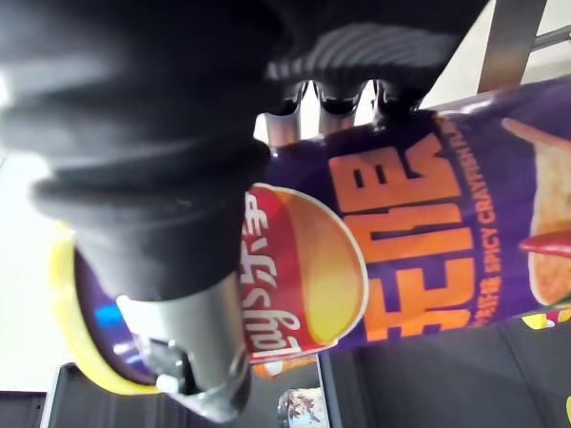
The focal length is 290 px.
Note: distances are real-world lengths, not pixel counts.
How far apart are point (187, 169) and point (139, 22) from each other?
21 mm

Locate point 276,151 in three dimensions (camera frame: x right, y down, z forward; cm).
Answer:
(-0.3, -2.1, 9.8)

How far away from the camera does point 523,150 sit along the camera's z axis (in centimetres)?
8.7

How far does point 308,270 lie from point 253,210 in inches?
0.97

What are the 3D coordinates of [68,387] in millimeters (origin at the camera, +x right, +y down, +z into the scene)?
(-330, 264, 424)

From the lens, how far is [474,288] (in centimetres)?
8.4

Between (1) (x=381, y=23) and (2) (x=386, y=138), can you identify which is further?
(2) (x=386, y=138)

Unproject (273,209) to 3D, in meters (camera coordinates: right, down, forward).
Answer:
(-0.004, -0.001, 0.088)

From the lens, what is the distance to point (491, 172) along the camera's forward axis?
0.282ft

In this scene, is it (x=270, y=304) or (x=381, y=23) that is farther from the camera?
(x=270, y=304)

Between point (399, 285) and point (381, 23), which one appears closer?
point (381, 23)

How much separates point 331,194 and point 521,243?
0.058m

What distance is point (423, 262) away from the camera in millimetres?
83

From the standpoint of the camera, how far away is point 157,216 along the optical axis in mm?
50

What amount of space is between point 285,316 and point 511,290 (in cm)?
6.9

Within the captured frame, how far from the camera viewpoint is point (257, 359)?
3.68 inches

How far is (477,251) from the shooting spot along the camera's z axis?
8.4 cm

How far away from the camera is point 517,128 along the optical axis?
8.9 centimetres

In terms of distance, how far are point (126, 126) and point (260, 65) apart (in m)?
0.024

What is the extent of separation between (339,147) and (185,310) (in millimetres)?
66

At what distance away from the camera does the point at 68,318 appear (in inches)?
3.34
